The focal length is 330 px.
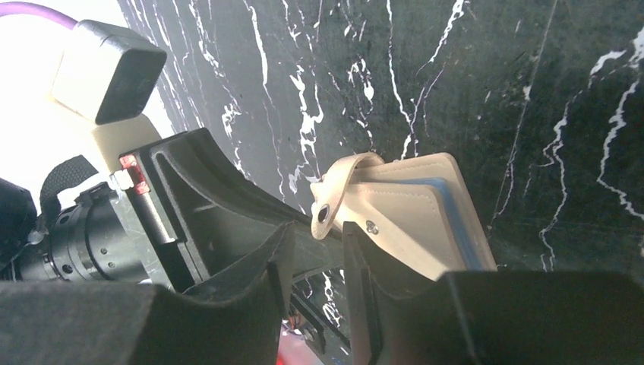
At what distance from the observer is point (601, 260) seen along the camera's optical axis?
0.355 feet

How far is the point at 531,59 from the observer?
0.097 meters

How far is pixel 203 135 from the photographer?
19.9 centimetres

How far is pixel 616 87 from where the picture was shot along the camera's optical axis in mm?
85

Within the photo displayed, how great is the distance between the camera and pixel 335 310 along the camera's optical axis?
13.42 inches

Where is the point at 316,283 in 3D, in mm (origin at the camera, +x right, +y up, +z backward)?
(-7, -102, -345)

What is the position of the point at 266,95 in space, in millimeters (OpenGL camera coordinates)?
(-39, 64, -233)

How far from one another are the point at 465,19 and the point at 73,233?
0.706 ft

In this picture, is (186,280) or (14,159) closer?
(186,280)

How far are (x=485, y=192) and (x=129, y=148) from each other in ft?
0.566

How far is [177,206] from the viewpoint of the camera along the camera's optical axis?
167 mm

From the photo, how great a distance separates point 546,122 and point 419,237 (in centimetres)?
6.0

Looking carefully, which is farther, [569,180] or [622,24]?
[569,180]

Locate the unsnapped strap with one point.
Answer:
(338, 190)

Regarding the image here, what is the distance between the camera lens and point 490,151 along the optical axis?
0.121 m

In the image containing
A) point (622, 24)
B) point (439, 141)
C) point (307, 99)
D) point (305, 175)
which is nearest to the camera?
point (622, 24)

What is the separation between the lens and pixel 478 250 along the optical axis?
140 millimetres

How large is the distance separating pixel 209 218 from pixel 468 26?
0.149 m
